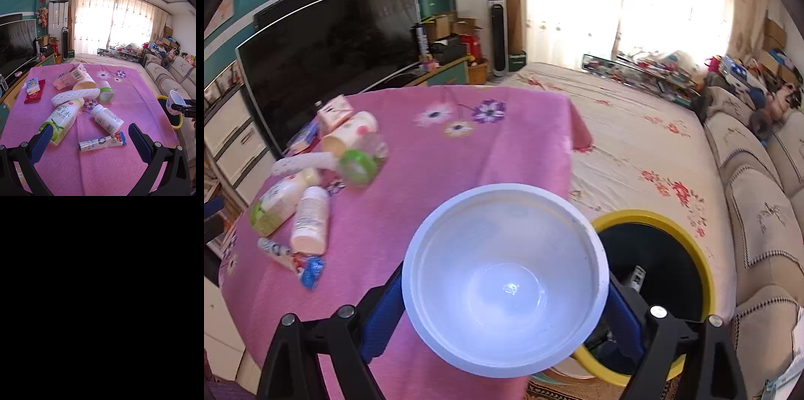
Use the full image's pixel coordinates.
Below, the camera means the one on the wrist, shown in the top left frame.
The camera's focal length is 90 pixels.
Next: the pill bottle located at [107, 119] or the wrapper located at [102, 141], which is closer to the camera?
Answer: The wrapper.
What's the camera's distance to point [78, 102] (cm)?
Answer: 24.6 cm.
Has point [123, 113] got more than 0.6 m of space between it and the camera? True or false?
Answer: False.
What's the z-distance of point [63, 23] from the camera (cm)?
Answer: 166.5 cm.
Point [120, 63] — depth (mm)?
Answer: 2084 mm.
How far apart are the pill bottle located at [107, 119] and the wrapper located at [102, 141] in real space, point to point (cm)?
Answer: 5.5 cm.
